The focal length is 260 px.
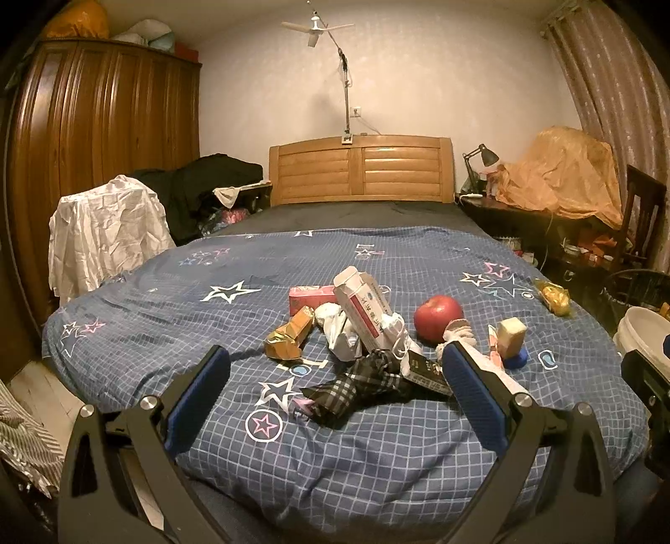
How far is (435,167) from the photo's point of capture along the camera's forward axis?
5.794ft

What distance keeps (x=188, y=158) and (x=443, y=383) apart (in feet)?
8.764

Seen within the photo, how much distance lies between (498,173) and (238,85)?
7.915 feet

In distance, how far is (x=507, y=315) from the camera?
379mm

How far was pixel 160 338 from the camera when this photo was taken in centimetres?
37.6

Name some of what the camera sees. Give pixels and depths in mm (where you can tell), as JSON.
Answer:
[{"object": "wardrobe", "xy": [96, 168]}, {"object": "red apple", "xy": [438, 316], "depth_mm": 346}, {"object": "plaid cloth", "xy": [364, 383], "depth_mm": 245}, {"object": "blue starred bedspread", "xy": [377, 452], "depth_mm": 192}, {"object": "gold wrapper", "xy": [289, 340], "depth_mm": 344}, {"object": "pink box", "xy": [311, 295], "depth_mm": 459}]

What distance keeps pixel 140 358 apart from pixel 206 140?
100.90 inches

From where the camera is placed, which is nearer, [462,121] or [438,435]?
[438,435]

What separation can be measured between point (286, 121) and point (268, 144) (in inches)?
10.28

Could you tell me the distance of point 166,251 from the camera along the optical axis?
1006 millimetres

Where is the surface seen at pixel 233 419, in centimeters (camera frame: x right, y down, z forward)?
(-11.5, 15.7, 23.3)

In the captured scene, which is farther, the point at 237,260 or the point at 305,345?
the point at 237,260

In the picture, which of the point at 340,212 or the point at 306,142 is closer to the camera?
the point at 340,212

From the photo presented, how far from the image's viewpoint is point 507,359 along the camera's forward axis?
0.918 feet

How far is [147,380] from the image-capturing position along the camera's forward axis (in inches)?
10.59

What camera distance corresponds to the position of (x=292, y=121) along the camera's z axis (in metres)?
1.902

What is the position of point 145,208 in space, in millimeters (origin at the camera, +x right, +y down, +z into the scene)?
(-1098, -389, 1124)

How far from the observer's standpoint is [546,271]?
43.93 inches
